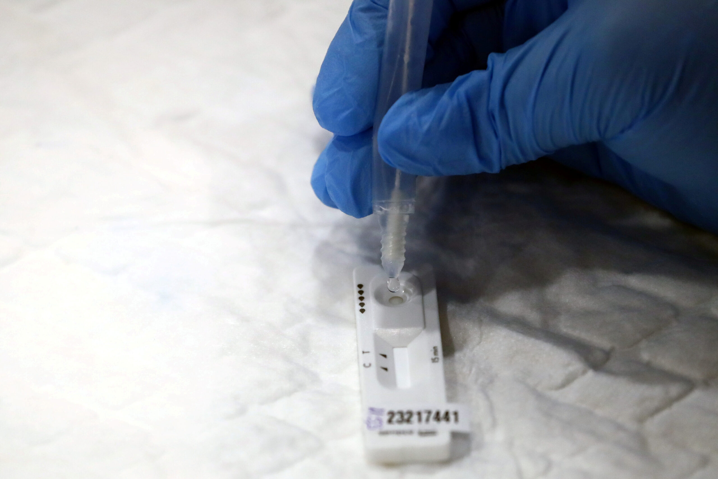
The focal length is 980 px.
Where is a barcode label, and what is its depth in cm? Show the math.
Location: (418, 419)
Edge pixels: (365, 421), (469, 418)
Size in the image = sqrt((469 - 365)^2 + (421 - 418)^2) = 104 px
Actual size ≈ 2.3 cm
Depth = focal length * actual size / size in the image = 980 * 2.3 / 104 = 21.7 cm
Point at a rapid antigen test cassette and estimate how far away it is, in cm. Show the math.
Location: (403, 369)
Edge pixels: (380, 267), (416, 461)
Size in the image = sqrt((416 - 380)^2 + (461 - 267)^2) = 197 px
Actual size ≈ 4.6 cm
Depth = focal length * actual size / size in the image = 980 * 4.6 / 197 = 22.9 cm
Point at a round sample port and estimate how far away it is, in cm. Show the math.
Location: (398, 296)
Edge pixels: (370, 293), (421, 287)
Size in the image = sqrt((421 - 370)^2 + (293 - 287)^2) = 51 px
Actual size ≈ 1.3 cm
Depth = focal length * actual size / size in the image = 980 * 1.3 / 51 = 25.0 cm
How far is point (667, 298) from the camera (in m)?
0.243
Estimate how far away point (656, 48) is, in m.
0.218
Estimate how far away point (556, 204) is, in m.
0.267
